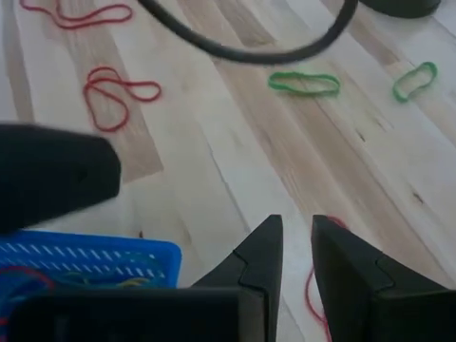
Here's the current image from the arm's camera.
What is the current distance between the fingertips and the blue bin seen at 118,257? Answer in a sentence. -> The gap between the jaw tips and the blue bin seen at 118,257 is about 0.133 m.
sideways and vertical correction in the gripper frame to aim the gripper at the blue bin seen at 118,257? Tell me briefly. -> Shift 0.103 m left and 0.059 m down.
